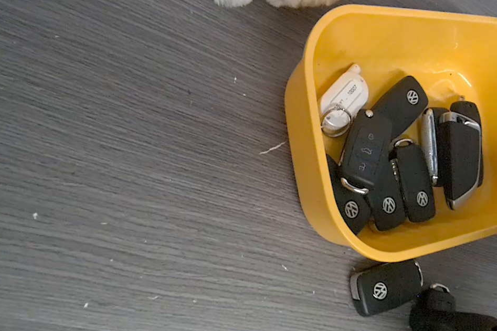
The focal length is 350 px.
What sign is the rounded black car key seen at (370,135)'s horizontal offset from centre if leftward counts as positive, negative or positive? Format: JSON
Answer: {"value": "negative"}
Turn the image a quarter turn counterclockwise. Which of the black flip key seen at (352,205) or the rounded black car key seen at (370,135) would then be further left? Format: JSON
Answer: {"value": "the rounded black car key"}
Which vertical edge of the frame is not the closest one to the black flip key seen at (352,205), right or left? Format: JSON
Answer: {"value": "left"}
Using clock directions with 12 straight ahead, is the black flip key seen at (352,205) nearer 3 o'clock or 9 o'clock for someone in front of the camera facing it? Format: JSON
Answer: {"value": "9 o'clock"}
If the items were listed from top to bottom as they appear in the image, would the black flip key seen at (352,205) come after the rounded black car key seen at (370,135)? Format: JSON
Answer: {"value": "yes"}
